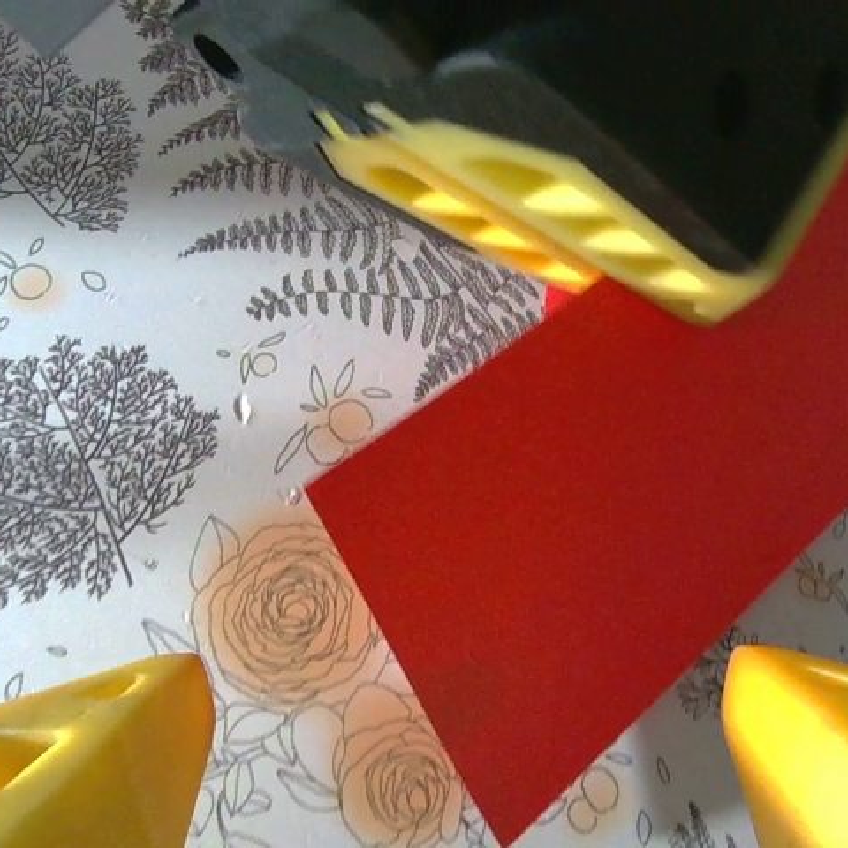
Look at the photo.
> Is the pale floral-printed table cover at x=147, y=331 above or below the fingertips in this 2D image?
In the 2D image, the pale floral-printed table cover at x=147, y=331 is above the fingertips.
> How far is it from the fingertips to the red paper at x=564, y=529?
About 1 inch.
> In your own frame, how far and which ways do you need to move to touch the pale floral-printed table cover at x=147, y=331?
3 inches left, 1 inch up, 3 inches forward.
